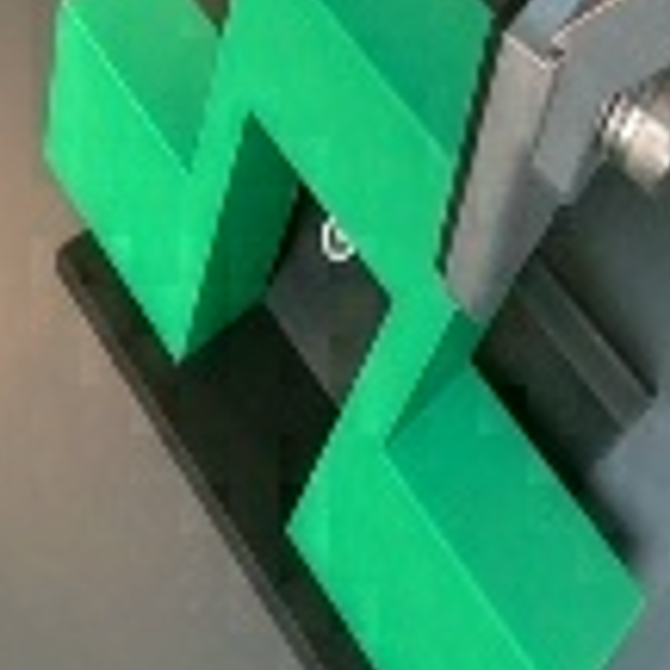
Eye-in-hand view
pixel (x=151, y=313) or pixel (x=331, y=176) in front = pixel (x=331, y=176)
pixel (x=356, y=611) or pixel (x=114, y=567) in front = pixel (x=356, y=611)
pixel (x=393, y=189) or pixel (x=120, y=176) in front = pixel (x=393, y=189)
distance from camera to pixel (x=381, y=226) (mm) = 176
